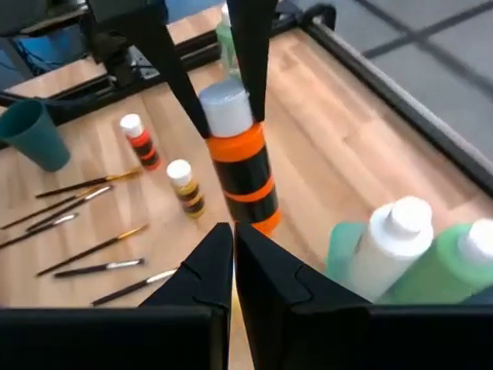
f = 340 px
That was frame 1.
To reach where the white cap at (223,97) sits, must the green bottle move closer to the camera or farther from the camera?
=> Closer
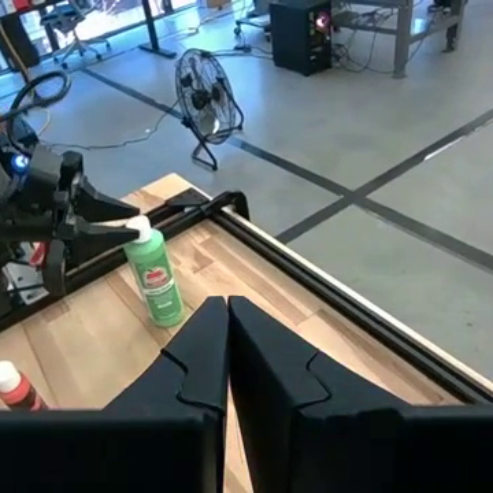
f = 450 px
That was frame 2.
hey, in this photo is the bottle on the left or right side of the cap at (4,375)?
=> Right
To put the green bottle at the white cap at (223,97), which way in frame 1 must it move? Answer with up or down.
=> Up
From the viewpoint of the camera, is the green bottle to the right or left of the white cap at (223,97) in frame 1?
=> Right
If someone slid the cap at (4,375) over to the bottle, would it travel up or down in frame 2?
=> Up
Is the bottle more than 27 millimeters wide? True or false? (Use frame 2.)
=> True
